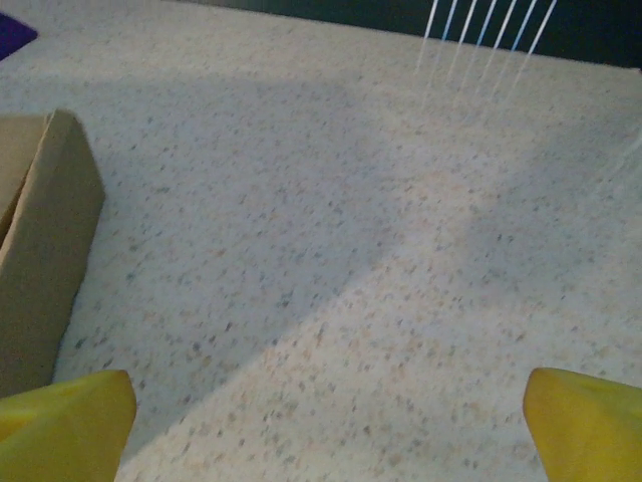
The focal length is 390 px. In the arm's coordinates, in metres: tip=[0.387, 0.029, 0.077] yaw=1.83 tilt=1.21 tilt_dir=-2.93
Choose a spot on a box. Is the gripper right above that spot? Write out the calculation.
Box: at (52, 193)
Going straight down, the gripper lands at: (307, 464)
Gap right in the picture ≈ -0.110 m
Gap up in the picture ≈ 0.086 m
Picture right, in the arm's axes = (cos(yaw), sin(yaw)) = (cos(1.83), sin(1.83)) = (-0.256, 0.967)
Picture up, in the arm's axes = (-sin(yaw), cos(yaw)) = (-0.967, -0.256)
Move = gap right × picture right + gap up × picture up = -0.110 × (-0.256, 0.967) + 0.086 × (-0.967, -0.256) = (-0.055, -0.128) m
Target = tip + move = (0.387, 0.029) + (-0.055, -0.128) = (0.332, -0.099) m
Distance to move = √((-0.055)² + (-0.128)²) = 0.139 m
Lined up (within 0.02 m)? 0.139 ≥ 0.02, so no
